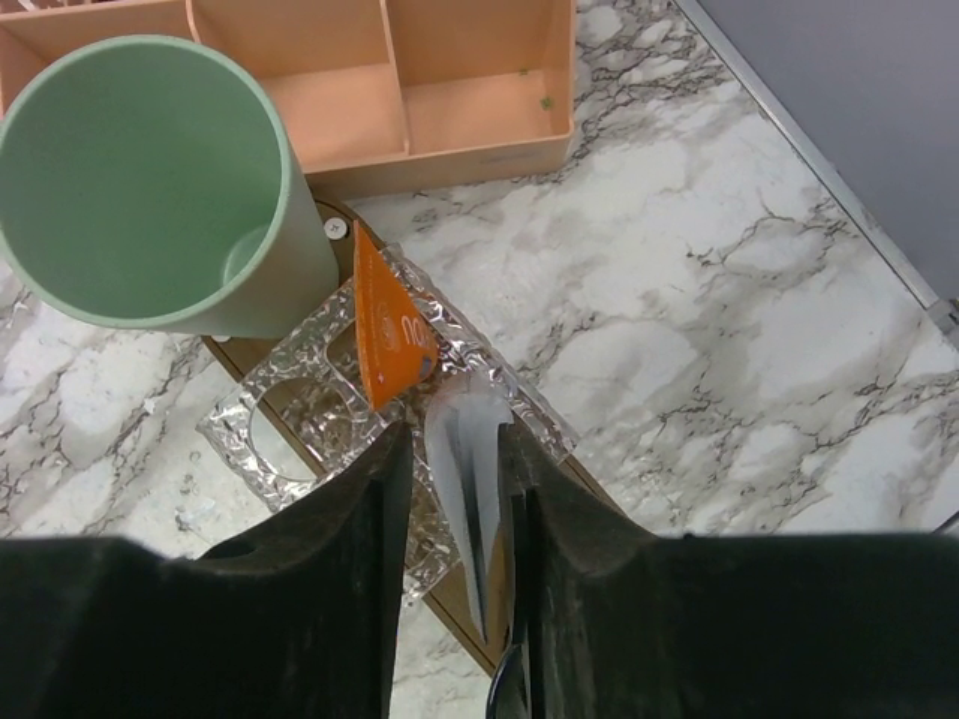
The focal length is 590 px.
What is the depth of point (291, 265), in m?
0.193
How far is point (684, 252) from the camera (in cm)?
32.8
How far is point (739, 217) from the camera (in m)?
0.331
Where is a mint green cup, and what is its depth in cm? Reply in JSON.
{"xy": [135, 180], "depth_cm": 21.3}
